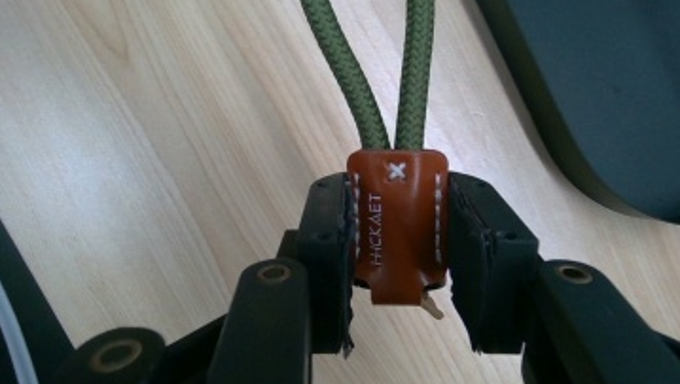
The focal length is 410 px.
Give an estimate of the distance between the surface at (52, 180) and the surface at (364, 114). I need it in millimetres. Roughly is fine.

It's about 209 mm.

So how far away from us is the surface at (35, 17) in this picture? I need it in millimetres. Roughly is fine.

The surface at (35, 17) sits about 225 mm away.

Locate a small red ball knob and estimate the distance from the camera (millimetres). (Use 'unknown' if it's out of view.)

unknown

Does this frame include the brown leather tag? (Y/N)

Y

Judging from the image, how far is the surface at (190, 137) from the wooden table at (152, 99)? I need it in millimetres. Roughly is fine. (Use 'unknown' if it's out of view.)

Best guess: 29 mm.

